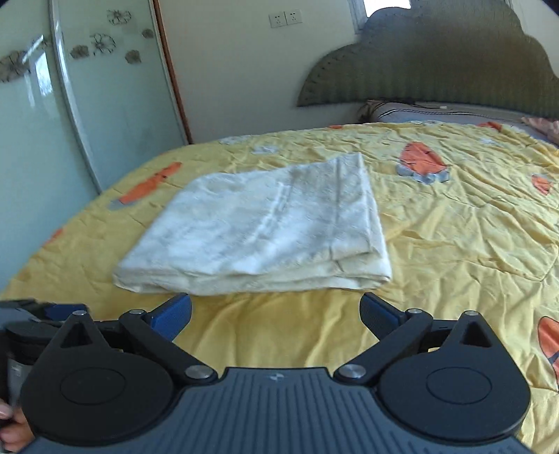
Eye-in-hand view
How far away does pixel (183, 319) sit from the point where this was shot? About 12 centimetres.
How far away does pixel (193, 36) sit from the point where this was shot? About 120 centimetres.
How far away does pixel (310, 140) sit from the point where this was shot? About 62 centimetres.
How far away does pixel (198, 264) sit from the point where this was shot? About 23 centimetres.
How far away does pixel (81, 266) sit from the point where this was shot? About 33 centimetres.
